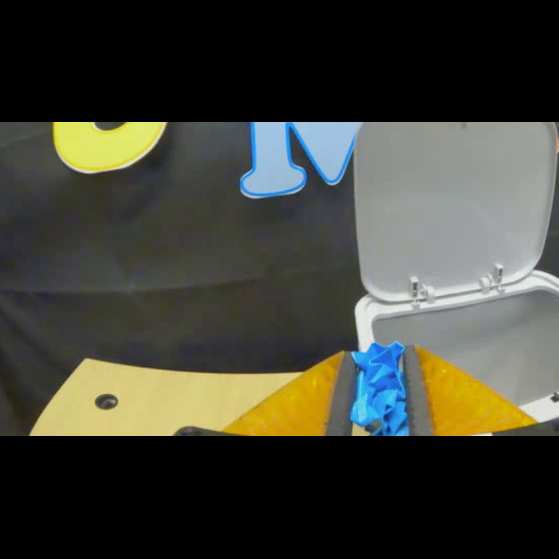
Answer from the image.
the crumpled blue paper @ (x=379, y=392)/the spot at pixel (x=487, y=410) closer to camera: the spot at pixel (x=487, y=410)
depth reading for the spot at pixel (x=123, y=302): 668 mm
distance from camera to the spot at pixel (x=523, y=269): 273 mm
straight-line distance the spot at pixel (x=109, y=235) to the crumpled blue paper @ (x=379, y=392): 641 mm
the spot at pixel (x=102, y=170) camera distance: 563 mm
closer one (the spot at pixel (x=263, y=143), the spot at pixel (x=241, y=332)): the spot at pixel (x=263, y=143)
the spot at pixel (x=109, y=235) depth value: 611 mm
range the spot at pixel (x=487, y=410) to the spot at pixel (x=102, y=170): 699 mm
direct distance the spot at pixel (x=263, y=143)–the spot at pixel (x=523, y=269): 476 mm
